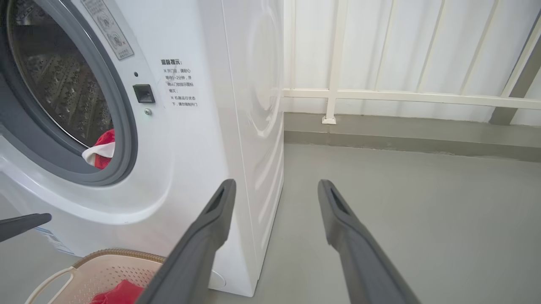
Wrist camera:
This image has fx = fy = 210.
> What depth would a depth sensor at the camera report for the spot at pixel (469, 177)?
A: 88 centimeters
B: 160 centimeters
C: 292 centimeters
A
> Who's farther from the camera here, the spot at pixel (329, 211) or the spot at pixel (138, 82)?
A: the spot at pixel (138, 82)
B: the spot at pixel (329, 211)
A
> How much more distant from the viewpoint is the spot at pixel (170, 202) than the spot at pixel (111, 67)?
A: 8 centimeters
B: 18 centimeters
A
